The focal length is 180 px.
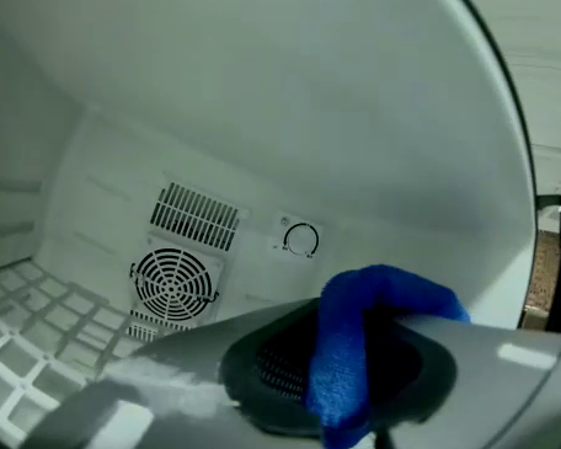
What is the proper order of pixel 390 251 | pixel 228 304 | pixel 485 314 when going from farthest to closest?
1. pixel 228 304
2. pixel 390 251
3. pixel 485 314

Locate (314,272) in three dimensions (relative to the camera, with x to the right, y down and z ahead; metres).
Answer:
(0.042, 0.063, 0.237)

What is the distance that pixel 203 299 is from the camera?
0.199m

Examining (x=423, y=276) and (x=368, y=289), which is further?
(x=423, y=276)

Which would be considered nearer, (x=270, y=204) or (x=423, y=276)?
(x=423, y=276)

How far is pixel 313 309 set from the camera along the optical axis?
9.3cm

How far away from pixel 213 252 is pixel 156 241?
59 mm

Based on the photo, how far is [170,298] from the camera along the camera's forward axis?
18.7 centimetres

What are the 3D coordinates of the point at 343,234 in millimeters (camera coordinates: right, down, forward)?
(81, 14, 232)

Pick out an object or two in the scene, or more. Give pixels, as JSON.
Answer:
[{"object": "blue cloth", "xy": [359, 343]}, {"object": "back wall", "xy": [297, 95]}]

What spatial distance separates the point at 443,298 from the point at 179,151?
0.247 metres

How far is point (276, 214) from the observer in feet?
0.717

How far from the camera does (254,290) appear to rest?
0.220m

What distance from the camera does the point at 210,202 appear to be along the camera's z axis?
0.653ft

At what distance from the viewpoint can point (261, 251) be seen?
0.719ft

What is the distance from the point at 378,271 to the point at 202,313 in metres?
0.196

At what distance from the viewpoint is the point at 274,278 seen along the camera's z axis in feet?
0.740

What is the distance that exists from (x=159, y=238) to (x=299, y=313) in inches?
6.59
